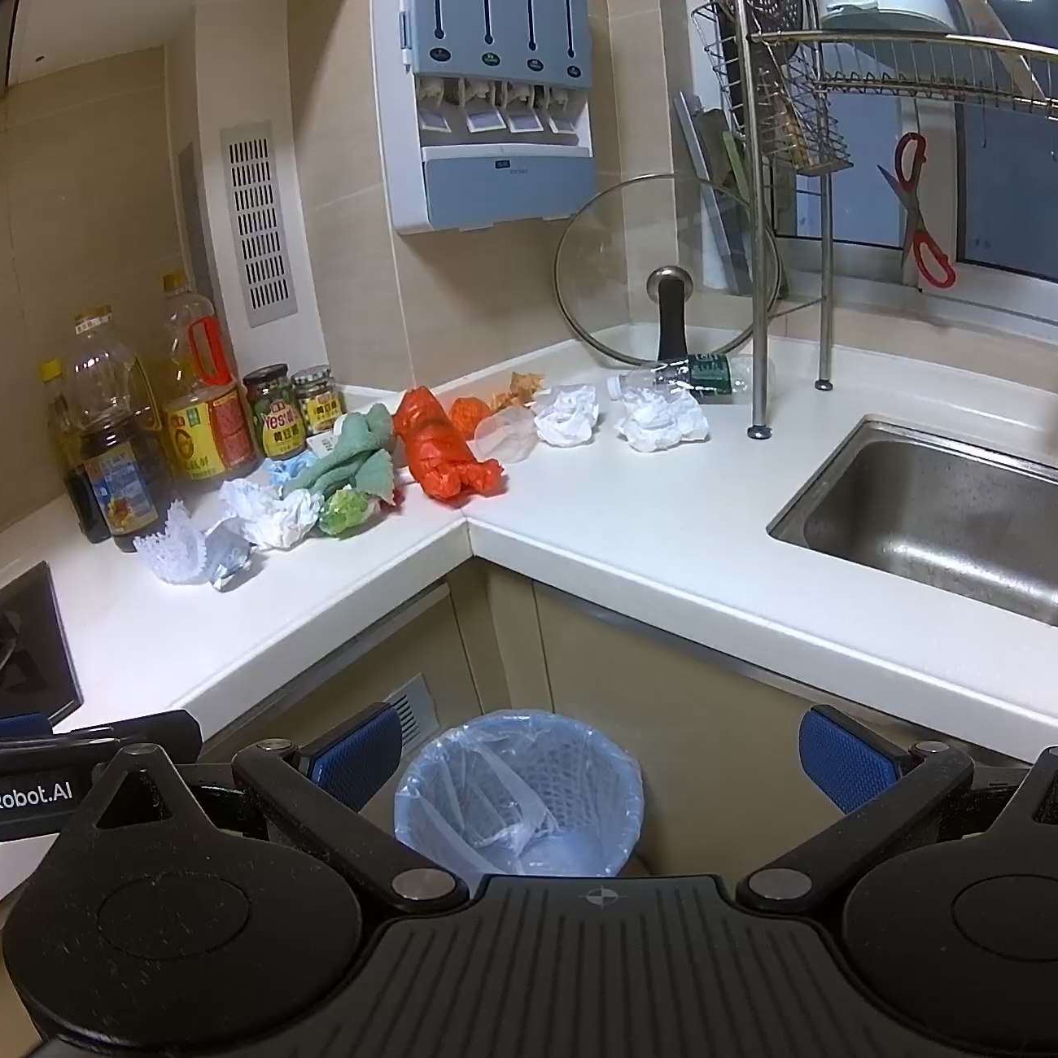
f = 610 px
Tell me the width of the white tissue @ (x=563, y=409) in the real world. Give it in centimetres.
I'd put it at 7.6 centimetres.
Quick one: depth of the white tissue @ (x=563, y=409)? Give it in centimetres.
67.7 centimetres or so.
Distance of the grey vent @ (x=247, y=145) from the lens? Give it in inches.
Roughly 23.2 inches.
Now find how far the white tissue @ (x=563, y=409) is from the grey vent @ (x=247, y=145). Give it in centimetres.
Straight line: 60.6 centimetres.
